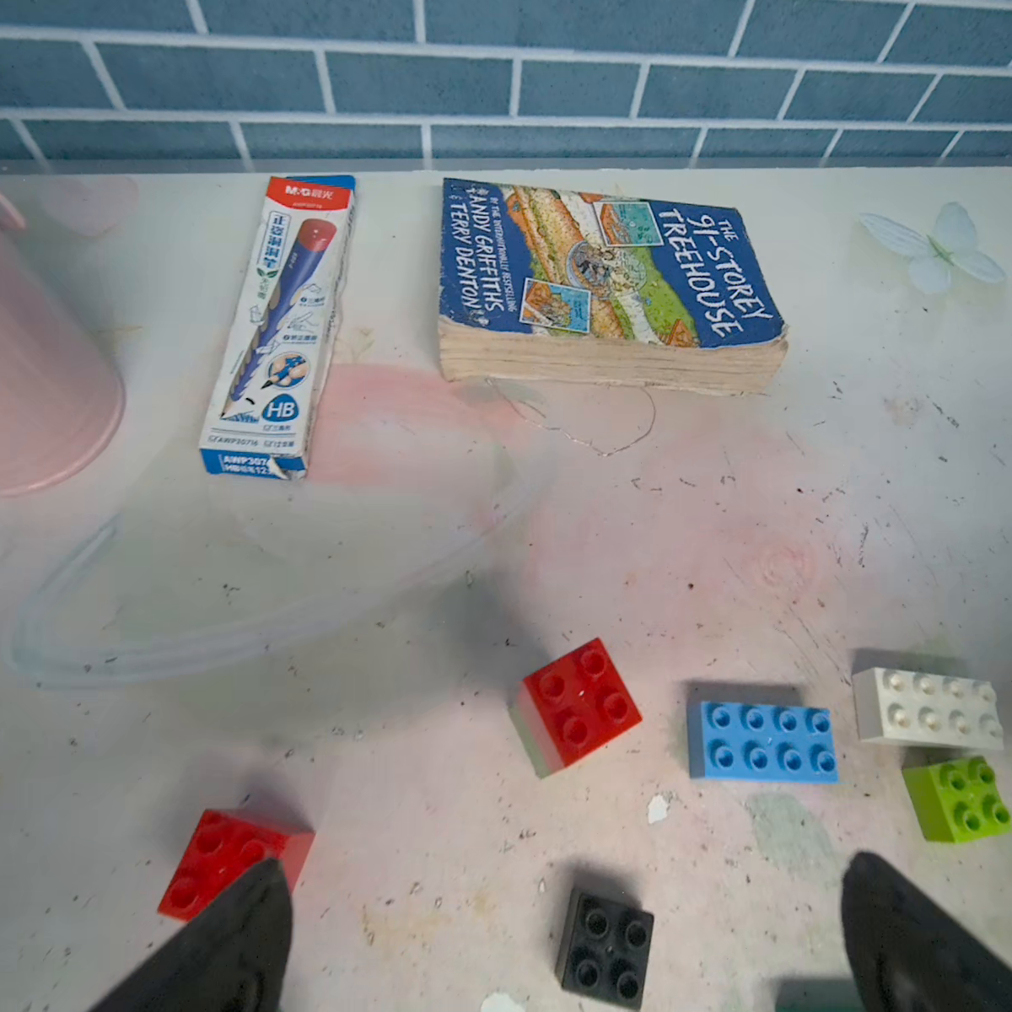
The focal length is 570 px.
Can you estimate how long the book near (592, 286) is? 7.6 inches
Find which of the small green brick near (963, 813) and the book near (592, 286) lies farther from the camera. the book
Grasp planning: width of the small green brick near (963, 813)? 1.5 inches
